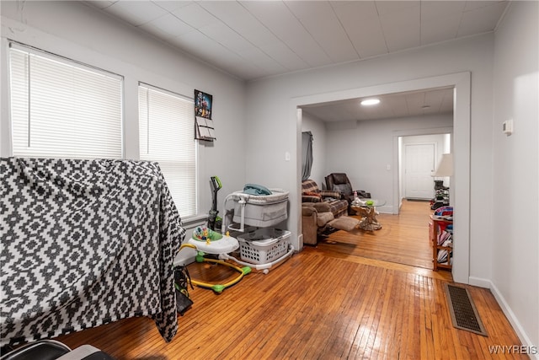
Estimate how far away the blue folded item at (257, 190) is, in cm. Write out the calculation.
Opposite edges: (242, 189), (271, 192)
True size ~ 34.9 cm
Size in the image = sqrt((271 - 242)**2 + (192 - 189)**2) = 29 px
Focal length ~ 250 px
Depth = focal length * true size / size in the image = 250 * 34.9 / 29 = 300.9 cm
